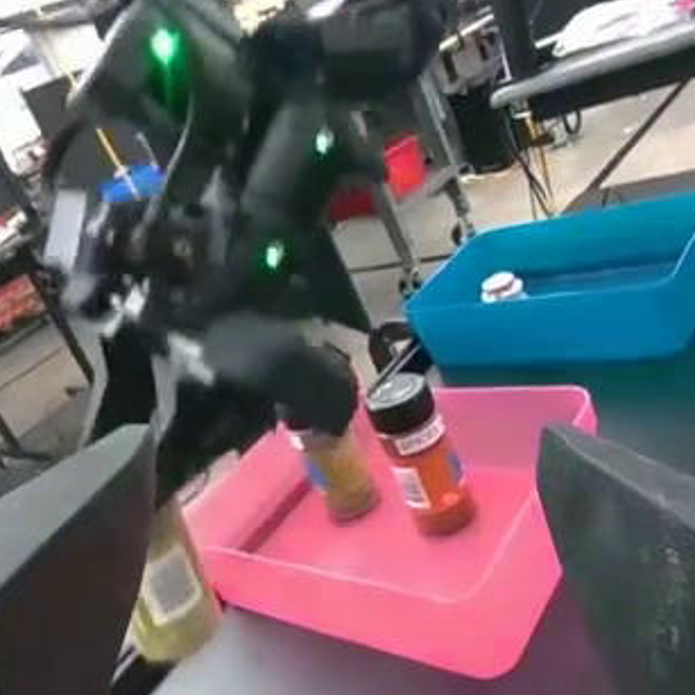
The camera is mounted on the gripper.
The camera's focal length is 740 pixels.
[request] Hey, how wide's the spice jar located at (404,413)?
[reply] 4.0 cm
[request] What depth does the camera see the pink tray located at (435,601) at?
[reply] 36.3 cm
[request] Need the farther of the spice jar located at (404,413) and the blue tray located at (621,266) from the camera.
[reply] the blue tray
